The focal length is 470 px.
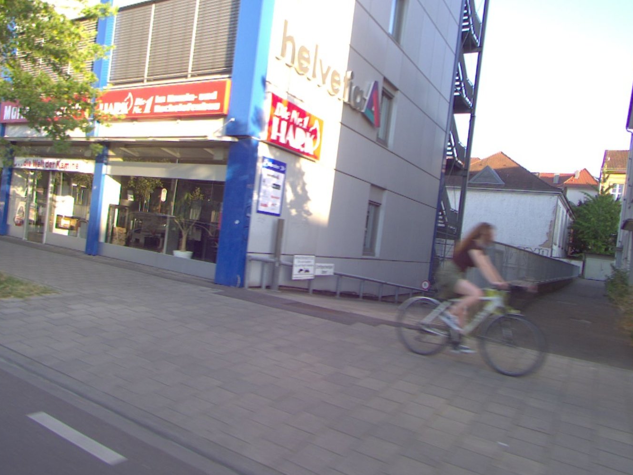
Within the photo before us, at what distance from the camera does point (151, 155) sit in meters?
13.7

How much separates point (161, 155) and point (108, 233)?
258 cm

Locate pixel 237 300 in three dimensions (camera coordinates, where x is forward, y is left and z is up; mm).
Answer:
(8388, 1433, -1099)

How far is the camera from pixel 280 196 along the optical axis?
10.8 meters

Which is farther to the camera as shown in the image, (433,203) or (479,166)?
(479,166)

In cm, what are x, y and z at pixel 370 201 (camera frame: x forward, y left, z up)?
(1527, -175, 113)

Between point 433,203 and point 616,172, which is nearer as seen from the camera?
point 433,203

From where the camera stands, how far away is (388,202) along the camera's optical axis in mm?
16179

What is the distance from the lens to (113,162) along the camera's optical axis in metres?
12.6

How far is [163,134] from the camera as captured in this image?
1108cm

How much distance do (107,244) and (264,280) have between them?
506 cm

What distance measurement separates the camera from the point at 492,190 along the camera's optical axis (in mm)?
52294

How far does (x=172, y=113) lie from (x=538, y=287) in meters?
13.0

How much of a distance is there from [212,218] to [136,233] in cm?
1047

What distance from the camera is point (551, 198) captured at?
49372mm

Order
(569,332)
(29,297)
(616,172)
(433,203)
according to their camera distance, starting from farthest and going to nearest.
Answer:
(616,172)
(433,203)
(569,332)
(29,297)

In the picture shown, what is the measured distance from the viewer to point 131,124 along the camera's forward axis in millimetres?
11741

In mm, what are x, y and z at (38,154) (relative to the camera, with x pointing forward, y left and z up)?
(17323, 10422, 3000)

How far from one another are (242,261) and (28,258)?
548cm

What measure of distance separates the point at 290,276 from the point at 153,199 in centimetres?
1348

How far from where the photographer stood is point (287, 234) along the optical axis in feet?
36.8

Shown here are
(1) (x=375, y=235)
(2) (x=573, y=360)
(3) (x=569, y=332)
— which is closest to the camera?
(2) (x=573, y=360)

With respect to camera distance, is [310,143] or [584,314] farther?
[584,314]
